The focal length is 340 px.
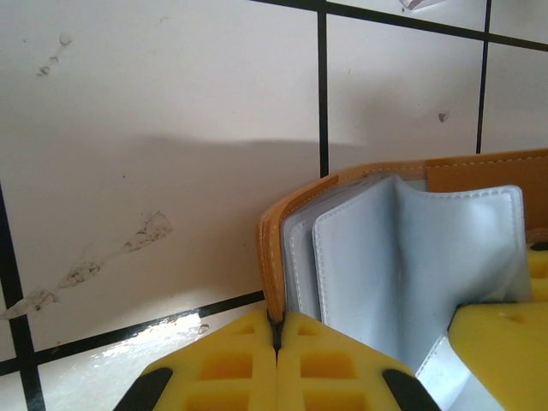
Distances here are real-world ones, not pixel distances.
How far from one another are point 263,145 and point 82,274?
67mm

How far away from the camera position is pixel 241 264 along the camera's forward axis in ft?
0.384

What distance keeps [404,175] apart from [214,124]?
76 millimetres

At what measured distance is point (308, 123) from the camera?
0.122m

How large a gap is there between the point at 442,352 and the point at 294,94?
0.103 metres

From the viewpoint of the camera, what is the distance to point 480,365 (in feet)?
0.317

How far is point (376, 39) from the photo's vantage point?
0.131 m

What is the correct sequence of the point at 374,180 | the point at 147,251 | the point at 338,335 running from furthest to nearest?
the point at 374,180
the point at 147,251
the point at 338,335

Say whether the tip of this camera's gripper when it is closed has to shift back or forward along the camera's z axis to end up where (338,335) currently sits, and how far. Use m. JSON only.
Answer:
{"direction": "back", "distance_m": 0.017}

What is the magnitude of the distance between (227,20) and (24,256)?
3.42 inches

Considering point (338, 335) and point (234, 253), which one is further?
point (234, 253)

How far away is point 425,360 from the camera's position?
0.389ft

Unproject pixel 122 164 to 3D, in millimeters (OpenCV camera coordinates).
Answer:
(-42, -12, 94)

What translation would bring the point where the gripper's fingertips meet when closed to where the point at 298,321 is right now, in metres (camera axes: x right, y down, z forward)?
(0.005, -0.006, -0.009)

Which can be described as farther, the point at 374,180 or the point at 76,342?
the point at 374,180

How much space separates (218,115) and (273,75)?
0.078 ft

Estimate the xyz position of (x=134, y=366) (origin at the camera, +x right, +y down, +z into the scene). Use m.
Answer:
(-0.043, 0.049, 0.104)

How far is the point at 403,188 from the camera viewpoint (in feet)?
0.380

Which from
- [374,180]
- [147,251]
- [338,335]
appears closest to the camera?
[338,335]

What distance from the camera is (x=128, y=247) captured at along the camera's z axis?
9.8 centimetres

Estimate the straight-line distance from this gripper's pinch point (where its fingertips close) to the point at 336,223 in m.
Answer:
0.034

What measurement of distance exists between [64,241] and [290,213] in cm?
6.2

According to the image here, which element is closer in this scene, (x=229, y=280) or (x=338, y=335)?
(x=338, y=335)

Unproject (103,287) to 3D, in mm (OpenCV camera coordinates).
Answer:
(-48, 23, 96)

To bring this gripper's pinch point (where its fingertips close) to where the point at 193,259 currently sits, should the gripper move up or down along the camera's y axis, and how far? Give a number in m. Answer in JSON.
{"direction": "up", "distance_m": 0.018}

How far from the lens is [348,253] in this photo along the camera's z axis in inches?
3.93

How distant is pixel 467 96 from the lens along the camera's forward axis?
16.3 cm
